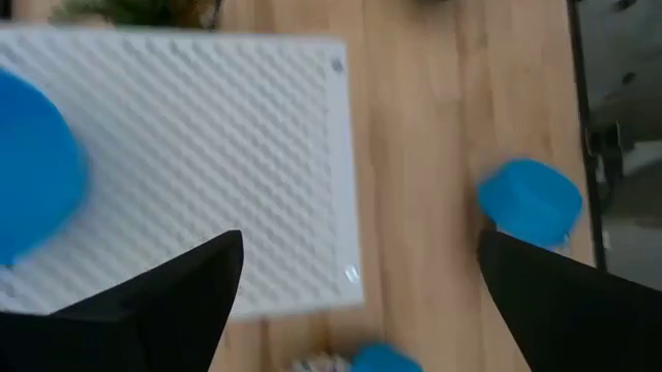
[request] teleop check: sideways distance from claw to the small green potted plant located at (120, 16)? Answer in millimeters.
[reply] 203 millimeters to the left, more or less.
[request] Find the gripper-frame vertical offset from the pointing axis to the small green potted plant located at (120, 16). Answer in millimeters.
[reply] Move 100 millimeters up.
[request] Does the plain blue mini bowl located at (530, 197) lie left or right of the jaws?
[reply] I'd say right.
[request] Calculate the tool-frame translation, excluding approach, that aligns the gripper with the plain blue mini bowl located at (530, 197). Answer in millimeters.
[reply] The gripper should go 206 millimeters to the right and 79 millimeters down.
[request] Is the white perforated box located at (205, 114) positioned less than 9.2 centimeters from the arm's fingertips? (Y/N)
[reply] N
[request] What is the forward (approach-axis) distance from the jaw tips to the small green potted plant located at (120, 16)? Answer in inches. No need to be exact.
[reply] Around 9 inches forward.
